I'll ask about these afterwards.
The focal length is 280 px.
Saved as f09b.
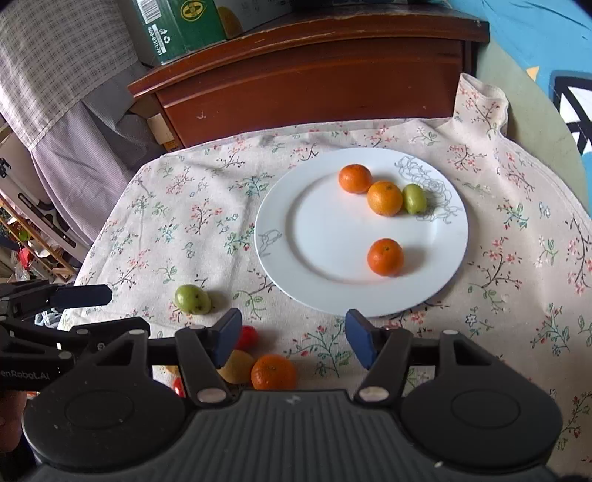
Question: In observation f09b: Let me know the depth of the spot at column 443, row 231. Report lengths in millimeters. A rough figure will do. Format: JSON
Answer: {"result_mm": 220}

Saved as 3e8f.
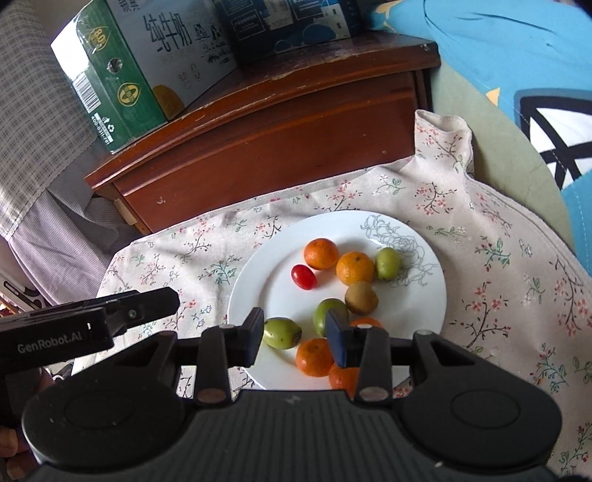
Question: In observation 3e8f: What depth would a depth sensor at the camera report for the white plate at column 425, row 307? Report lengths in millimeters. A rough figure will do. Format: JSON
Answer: {"result_mm": 204}

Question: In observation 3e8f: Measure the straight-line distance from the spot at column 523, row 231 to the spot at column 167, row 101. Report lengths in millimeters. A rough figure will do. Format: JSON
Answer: {"result_mm": 378}

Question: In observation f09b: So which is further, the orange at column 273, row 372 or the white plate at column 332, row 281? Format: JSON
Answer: {"result": "white plate"}

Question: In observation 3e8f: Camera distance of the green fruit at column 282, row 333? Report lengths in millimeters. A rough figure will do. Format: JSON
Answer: {"result_mm": 218}

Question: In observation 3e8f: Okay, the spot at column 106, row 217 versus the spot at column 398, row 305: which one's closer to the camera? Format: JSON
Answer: {"result": "spot at column 398, row 305"}

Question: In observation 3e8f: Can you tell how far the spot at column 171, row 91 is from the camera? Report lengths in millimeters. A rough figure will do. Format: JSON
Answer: {"result_mm": 272}

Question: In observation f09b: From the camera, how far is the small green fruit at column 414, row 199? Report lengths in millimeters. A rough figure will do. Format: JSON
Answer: {"result_mm": 233}

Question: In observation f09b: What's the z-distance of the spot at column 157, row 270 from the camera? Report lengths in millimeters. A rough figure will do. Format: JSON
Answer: {"result_mm": 294}

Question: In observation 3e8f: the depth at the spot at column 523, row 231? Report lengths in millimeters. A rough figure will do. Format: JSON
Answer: {"result_mm": 158}

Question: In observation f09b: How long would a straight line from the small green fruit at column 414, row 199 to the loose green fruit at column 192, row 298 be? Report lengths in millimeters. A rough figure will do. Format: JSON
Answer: {"result_mm": 220}

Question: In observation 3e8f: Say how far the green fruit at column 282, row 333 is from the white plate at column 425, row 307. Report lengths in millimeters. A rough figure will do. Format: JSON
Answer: {"result_mm": 121}

